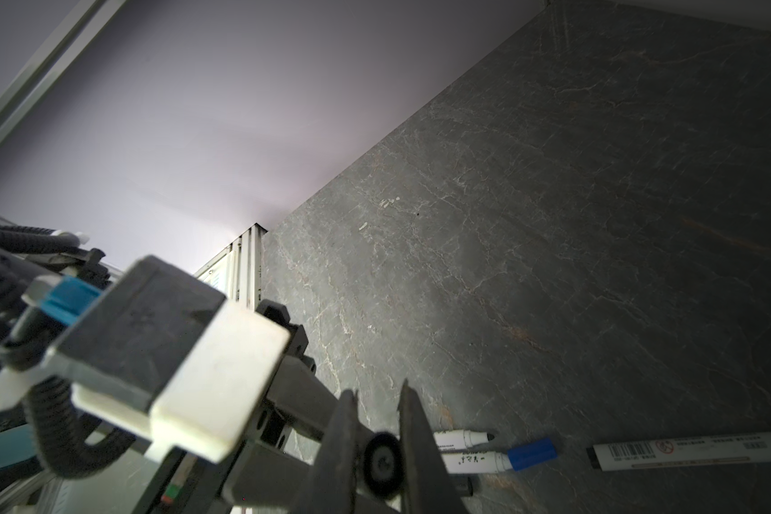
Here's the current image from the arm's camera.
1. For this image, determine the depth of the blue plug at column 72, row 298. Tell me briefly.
Approximately 8.2 cm.
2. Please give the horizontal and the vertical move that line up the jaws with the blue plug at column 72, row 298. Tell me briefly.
8.1 cm to the left and 3.7 cm up, roughly.
